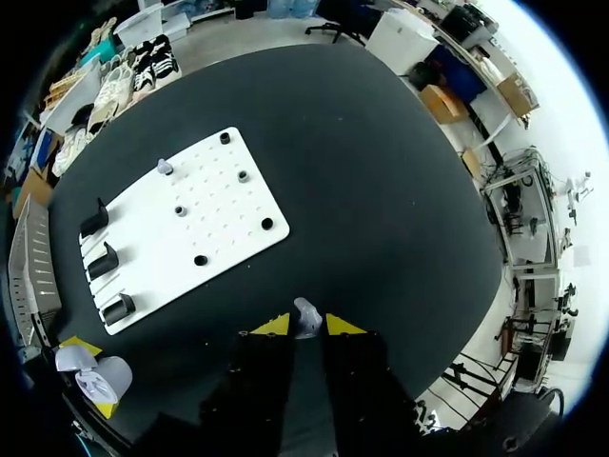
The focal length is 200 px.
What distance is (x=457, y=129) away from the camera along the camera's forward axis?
147.2cm

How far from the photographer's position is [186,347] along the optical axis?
0.591ft

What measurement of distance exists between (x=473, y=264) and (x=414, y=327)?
7.03 inches

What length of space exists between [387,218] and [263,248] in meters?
0.161

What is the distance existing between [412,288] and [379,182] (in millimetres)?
153

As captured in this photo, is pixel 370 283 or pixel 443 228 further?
pixel 443 228

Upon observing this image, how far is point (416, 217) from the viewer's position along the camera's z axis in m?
0.259

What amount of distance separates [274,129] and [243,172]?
0.278 ft

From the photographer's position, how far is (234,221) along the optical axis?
20.2 cm

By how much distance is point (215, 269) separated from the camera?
193 millimetres

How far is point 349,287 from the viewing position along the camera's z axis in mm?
227

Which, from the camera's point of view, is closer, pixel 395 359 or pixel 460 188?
pixel 395 359

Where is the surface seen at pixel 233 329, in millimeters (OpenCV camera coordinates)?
(-83, 101, 196)

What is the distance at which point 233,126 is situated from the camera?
0.223m

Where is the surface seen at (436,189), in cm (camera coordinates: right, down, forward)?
(21.0, -8.1, 27.5)

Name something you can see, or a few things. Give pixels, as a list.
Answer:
- small pale earbud (304,317)
- black stands (103,260)

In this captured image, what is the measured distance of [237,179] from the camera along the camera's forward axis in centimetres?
20.8

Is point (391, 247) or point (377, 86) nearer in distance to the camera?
point (391, 247)
